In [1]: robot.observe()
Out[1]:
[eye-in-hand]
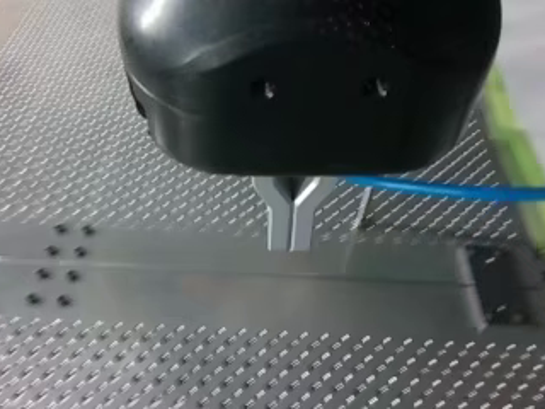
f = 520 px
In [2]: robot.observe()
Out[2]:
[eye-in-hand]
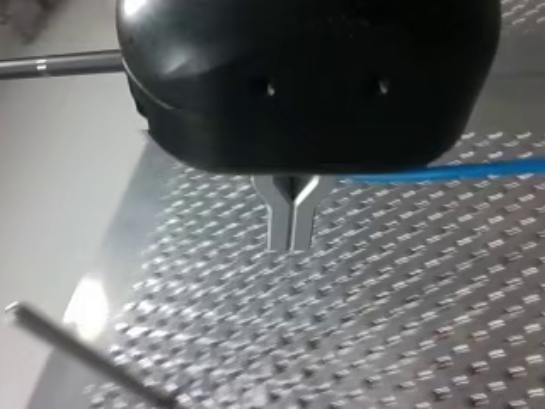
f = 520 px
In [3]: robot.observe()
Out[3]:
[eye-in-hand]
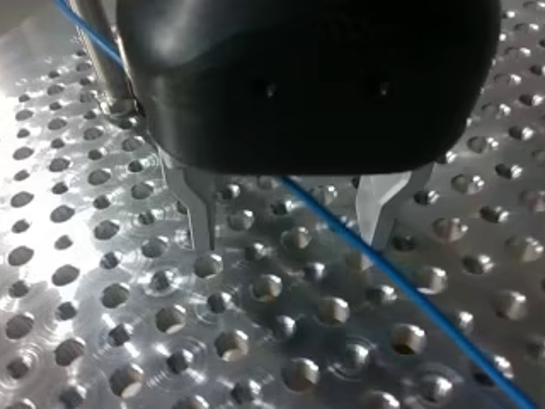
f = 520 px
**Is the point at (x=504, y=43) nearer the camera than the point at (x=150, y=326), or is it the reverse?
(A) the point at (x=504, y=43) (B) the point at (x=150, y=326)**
(B)

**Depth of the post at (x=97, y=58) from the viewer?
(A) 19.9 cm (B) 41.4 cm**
(A)

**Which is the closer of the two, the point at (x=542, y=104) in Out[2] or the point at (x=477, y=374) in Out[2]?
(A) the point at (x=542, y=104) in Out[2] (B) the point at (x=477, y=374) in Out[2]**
(B)

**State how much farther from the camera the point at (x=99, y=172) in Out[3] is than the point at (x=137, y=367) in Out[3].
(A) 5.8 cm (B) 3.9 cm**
(A)

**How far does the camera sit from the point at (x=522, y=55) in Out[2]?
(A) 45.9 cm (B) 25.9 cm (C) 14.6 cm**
(A)

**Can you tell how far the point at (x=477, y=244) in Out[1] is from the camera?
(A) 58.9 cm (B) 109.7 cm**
(A)

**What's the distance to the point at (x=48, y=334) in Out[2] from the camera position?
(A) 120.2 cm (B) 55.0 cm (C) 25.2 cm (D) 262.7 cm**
(C)

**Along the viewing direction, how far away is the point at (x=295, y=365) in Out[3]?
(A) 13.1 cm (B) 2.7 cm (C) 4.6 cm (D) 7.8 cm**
(A)

